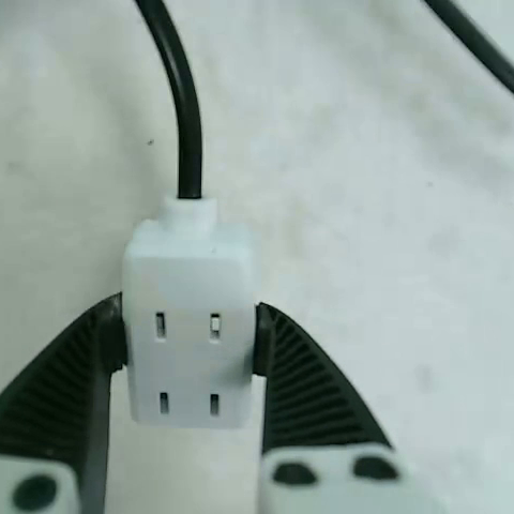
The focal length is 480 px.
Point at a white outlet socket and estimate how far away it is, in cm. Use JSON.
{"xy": [187, 268], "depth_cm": 11.3}
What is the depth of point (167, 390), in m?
0.126
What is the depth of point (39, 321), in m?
0.148
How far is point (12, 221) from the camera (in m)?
0.136
